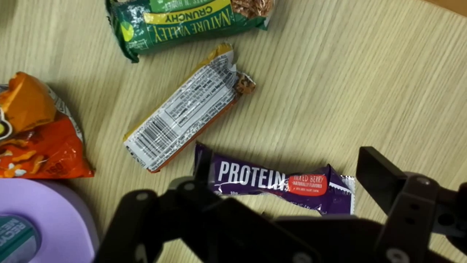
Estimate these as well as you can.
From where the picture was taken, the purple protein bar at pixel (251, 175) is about 225 millimeters away.
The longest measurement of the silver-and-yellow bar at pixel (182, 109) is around 116 millimeters.
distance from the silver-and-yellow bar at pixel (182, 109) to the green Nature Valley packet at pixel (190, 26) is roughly 64 millimeters
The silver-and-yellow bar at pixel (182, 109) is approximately 38 millimeters in width.
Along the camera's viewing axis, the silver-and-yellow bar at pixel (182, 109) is 214 millimeters out.
